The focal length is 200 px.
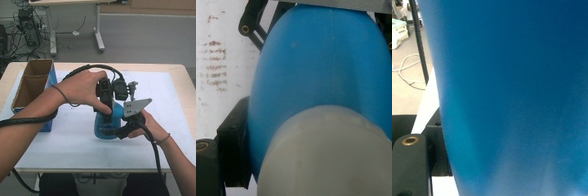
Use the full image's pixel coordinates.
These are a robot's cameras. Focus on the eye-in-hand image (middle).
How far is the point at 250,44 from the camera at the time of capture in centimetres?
30.4

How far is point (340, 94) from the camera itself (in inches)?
2.81

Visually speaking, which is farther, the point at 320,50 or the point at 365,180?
the point at 320,50

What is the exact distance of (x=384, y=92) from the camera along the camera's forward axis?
0.251ft

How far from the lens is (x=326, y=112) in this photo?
0.201 feet

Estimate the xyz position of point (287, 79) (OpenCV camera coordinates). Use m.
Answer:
(-0.002, -0.007, 0.074)

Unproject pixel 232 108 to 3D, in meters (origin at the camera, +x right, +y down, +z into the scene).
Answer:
(-0.101, 0.016, 0.323)

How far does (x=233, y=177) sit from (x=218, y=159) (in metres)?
0.017

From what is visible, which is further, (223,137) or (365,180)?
(223,137)

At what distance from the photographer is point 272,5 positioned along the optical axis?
0.950 ft

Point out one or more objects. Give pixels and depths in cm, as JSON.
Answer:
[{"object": "blue shoulder", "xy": [325, 68], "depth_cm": 7.3}, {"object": "cap", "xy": [334, 162], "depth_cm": 5.4}]

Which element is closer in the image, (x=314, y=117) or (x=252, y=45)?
(x=314, y=117)

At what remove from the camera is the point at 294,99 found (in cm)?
7.2

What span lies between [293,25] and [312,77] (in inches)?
0.96

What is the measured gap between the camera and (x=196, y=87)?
0.318 metres

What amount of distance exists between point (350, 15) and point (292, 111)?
46mm

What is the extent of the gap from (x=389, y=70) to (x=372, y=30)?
1.8 centimetres

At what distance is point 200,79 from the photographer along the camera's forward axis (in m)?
0.316
